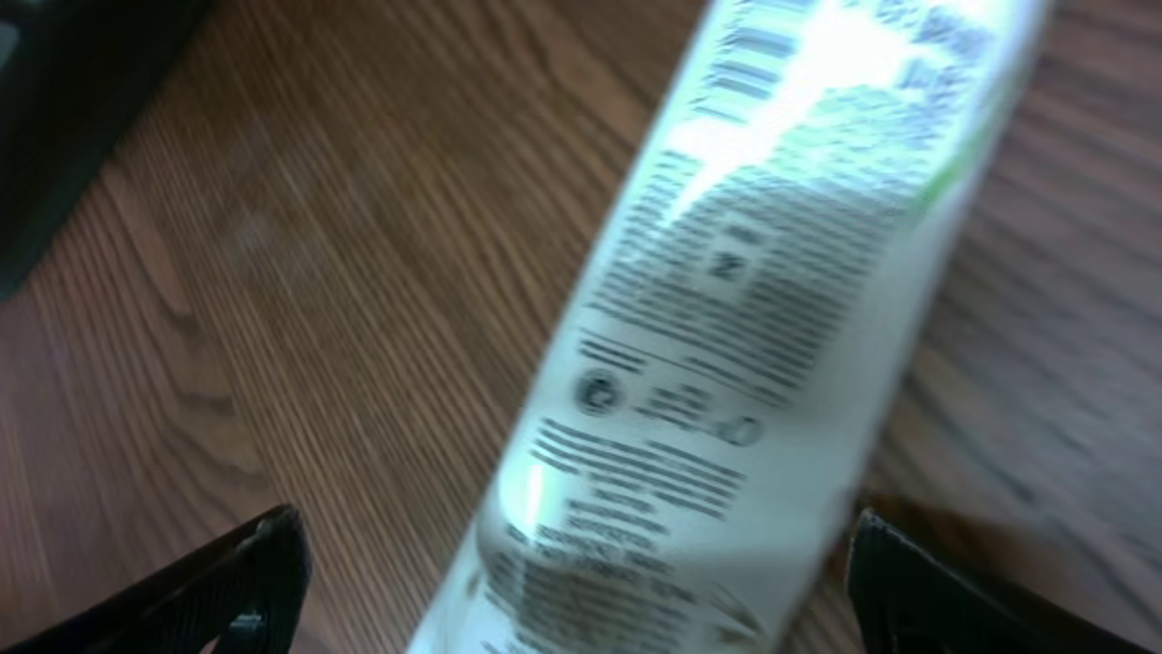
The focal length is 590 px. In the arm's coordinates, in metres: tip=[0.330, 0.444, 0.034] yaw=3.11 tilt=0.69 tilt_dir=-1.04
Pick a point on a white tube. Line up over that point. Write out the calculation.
White tube: at (663, 515)
Spot straight below the gripper: (591, 531)
Error right in the image ≈ 0.011 m
Error up in the image ≈ 0.003 m
Image right, in the arm's axes = (cos(yaw), sin(yaw)) = (cos(3.11), sin(3.11)) = (-1.000, 0.032)
Image up, in the arm's axes = (-sin(yaw), cos(yaw)) = (-0.032, -1.000)
Move = error right × image right + error up × image up = 0.011 × (-1.000, 0.032) + 0.003 × (-0.032, -1.000) = (-0.011, -0.003) m
New position = tip + move = (0.330, 0.444) + (-0.011, -0.003) = (0.319, 0.441) m
Distance to move = √((-0.011)² + (-0.003)²) = 0.011 m
Lined up before the move (within 0.02 m)? 0.011 < 0.02, so yes
